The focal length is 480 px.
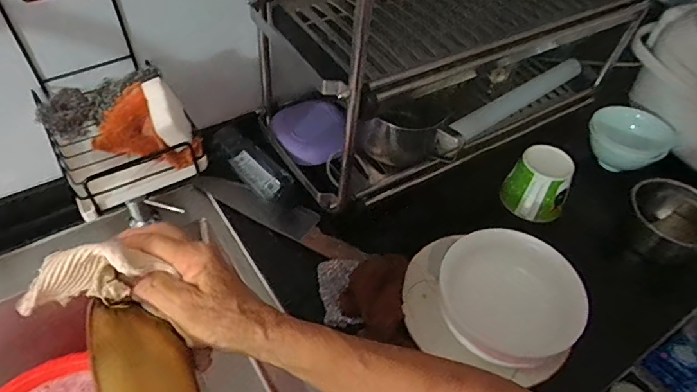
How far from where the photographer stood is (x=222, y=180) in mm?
711

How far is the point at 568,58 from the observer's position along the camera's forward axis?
868mm

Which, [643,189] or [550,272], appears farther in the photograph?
[643,189]

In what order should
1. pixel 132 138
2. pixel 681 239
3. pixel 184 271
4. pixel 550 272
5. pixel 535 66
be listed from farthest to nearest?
pixel 535 66
pixel 681 239
pixel 550 272
pixel 132 138
pixel 184 271

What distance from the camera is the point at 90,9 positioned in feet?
1.753

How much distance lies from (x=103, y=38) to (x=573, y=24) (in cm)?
64.1

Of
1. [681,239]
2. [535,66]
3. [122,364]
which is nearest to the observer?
[122,364]

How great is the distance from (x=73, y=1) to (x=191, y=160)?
8.73 inches

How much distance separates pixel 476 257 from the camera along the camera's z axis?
0.614 metres

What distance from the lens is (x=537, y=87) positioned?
88.5 cm

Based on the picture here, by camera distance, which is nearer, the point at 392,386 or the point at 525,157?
the point at 392,386

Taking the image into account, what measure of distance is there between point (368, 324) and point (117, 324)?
0.980 feet

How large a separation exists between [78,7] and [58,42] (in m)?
0.046

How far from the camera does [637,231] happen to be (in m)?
0.656

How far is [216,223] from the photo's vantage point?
0.689 metres

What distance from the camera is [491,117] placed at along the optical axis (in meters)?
0.854

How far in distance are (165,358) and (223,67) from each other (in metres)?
0.470

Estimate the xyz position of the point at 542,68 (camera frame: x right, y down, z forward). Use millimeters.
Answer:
(366, -241, 898)

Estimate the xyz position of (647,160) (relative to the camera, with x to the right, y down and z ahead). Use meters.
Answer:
(0.459, -0.055, 0.729)

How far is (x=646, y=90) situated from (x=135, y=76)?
32.19 inches

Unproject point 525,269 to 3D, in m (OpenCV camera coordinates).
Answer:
(0.222, 0.092, 0.596)

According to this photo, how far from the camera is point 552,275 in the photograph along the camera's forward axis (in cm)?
58.5
